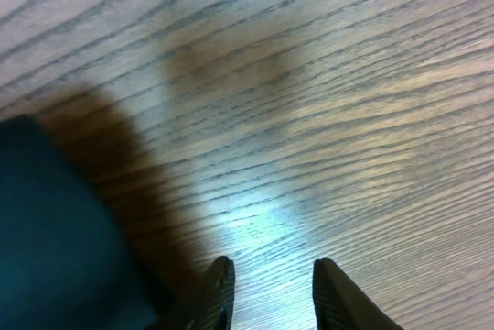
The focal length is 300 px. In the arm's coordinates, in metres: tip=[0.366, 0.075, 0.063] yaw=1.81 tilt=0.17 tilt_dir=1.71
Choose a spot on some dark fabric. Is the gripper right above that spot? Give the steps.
Dark fabric: pixel (62, 283)
Going straight down, the gripper lands at: (251, 173)
Error right in the image ≈ -0.087 m
Error up in the image ≈ -0.030 m
Image right, in the arm's axes = (cos(yaw), sin(yaw)) = (cos(1.81), sin(1.81)) = (-0.237, 0.972)
Image up, in the arm's axes = (-sin(yaw), cos(yaw)) = (-0.972, -0.237)
Move = error right × image right + error up × image up = -0.087 × (-0.237, 0.972) + (-0.030) × (-0.972, -0.237) = (0.050, -0.077) m
Target = tip + move = (0.366, 0.075) + (0.050, -0.077) = (0.416, -0.002) m
Length of the move = √(0.050² + (-0.077)²) = 0.092 m
Lined up (within 0.02 m)? 0.092 ≥ 0.02, so no
